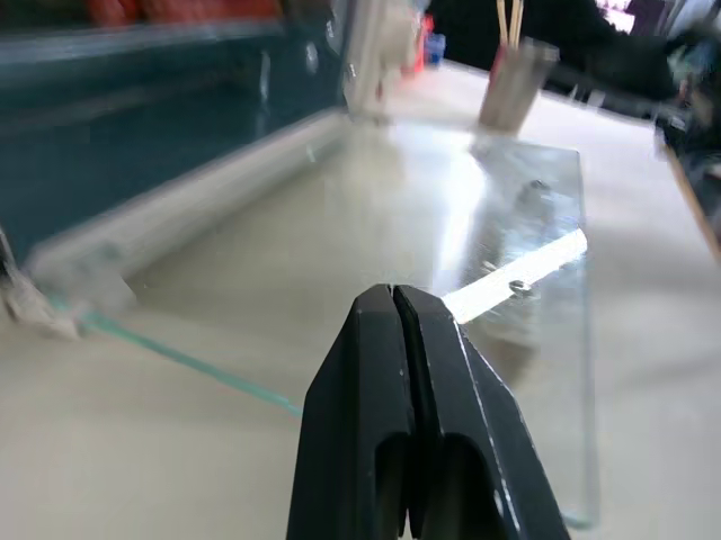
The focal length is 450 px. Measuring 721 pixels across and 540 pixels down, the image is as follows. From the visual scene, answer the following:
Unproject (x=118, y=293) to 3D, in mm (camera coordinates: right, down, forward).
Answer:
(-92, 8, 169)

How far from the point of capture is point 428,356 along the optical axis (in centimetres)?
6.6

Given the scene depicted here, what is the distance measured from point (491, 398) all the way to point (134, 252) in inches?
6.54

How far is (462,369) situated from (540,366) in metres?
0.128

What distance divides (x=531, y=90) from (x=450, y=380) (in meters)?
0.460

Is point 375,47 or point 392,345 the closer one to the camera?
point 392,345

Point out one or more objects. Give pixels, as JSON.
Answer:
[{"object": "glass", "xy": [496, 215]}]

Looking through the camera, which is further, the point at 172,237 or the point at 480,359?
the point at 172,237

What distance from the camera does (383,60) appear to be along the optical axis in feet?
1.226

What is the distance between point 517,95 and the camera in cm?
44.5

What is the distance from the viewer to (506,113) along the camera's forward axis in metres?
0.455

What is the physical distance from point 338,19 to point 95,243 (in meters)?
0.238

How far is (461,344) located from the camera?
7.1cm

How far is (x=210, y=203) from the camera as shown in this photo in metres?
0.222

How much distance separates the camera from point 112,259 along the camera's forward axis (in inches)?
6.86

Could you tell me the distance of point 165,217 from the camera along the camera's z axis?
7.83 inches

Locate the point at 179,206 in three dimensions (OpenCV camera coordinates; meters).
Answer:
(-0.084, -0.030, 0.207)
